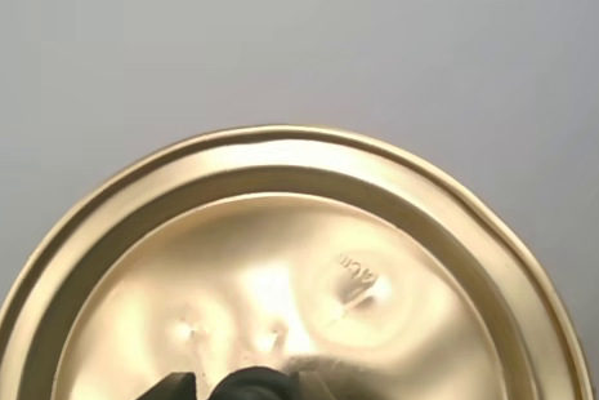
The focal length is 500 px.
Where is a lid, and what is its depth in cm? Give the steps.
Pixel: (281, 248)
Edges: (14, 285), (587, 376)
Span in the image = sqrt((587 - 14)^2 + (376 - 285)^2) = 580 px
Actual span ≈ 15.7 cm
Distance = focal length * actual span / span in the image = 500 * 15.7 / 580 = 13.5 cm
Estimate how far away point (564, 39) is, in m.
0.339
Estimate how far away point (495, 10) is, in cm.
32.2
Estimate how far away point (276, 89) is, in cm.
31.2
